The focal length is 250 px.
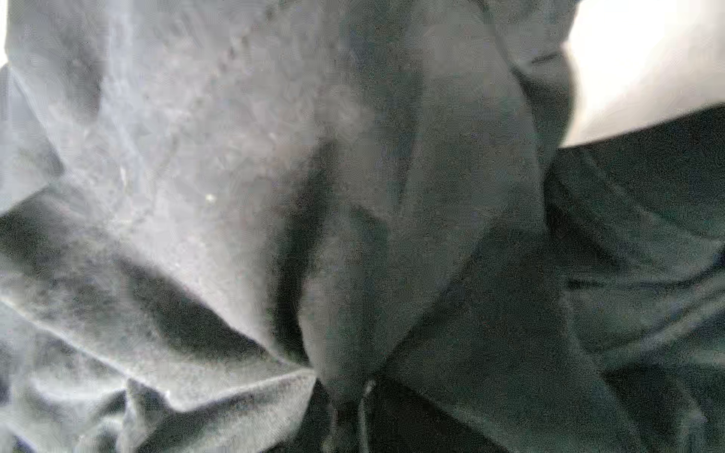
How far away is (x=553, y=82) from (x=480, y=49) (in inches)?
1.08

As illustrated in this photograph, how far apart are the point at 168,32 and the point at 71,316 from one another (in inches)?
3.28

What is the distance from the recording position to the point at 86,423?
4.19 inches

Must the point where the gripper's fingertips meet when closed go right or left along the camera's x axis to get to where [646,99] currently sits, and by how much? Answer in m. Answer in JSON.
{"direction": "right", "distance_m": 0.096}

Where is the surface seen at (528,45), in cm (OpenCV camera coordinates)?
(5.3, -4.8, 7.5)

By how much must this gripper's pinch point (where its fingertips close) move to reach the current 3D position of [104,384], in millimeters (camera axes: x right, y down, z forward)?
(-91, 7, 1)

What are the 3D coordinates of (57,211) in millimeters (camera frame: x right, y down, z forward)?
(-85, -2, 74)

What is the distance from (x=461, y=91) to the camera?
0.251 feet

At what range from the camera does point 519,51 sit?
75 mm

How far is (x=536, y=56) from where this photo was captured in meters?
0.076

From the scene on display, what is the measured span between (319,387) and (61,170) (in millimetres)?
92

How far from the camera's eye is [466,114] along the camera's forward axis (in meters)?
0.079

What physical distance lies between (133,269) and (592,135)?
0.500 ft

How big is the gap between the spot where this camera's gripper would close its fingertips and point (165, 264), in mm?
69

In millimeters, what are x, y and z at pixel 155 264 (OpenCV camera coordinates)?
(-59, 12, 77)

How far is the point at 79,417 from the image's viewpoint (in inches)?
4.17

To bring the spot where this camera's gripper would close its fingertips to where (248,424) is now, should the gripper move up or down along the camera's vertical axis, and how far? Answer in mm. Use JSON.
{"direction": "down", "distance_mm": 24}

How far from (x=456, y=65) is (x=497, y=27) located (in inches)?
0.55

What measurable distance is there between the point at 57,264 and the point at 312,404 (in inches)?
3.34

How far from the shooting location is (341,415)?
0.244ft

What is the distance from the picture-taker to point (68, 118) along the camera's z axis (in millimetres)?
65

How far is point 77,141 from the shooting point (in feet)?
0.220
